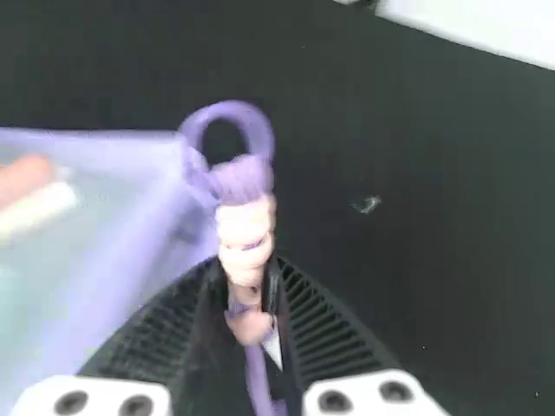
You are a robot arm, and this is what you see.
**Question:** What's the z-distance of the spot at pixel [19, 242] from the camera?
(1) 14.5cm
(2) 24.4cm
(3) 8.6cm
**Answer:** 2

**Question:** is the spot at pixel [527, 207] nearer to camera compared to the spot at pixel [133, 132]
(1) Yes
(2) No
**Answer:** 2

**Question:** How far from the camera would you say the spot at pixel [161, 37] is?
(1) 55.4cm
(2) 104.6cm
(3) 29.4cm
**Answer:** 3

**Question:** What's the camera's distance to the spot at pixel [287, 94]?
(1) 30.8cm
(2) 20.3cm
(3) 8.9cm
(4) 13.4cm
**Answer:** 1

**Question:** how far apart the spot at pixel [133, 132] and the spot at pixel [363, 197]
(1) 24.8cm
(2) 12.5cm
(3) 17.6cm
(4) 34.9cm
**Answer:** 3

**Question:** Could you tell me how far apart the spot at pixel [161, 37] and the spot at pixel [19, 242] really are?
(1) 36.6cm
(2) 17.2cm
(3) 8.1cm
(4) 3.8cm
**Answer:** 2

**Question:** Quick one: depth of the spot at pixel [363, 197]?
(1) 19.9cm
(2) 30.4cm
**Answer:** 2

